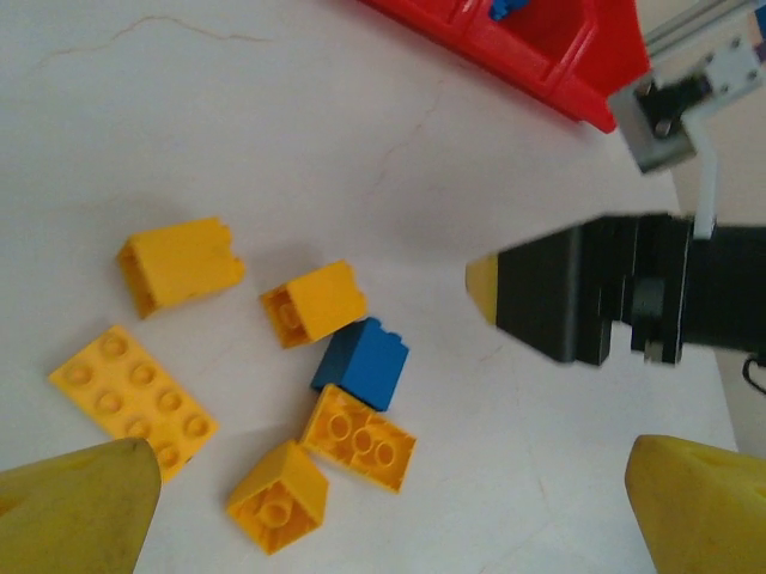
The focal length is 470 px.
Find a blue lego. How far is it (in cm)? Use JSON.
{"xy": [365, 355], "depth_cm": 24.3}
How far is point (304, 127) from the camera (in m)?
0.289
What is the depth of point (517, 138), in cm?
44.0
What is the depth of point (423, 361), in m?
0.307
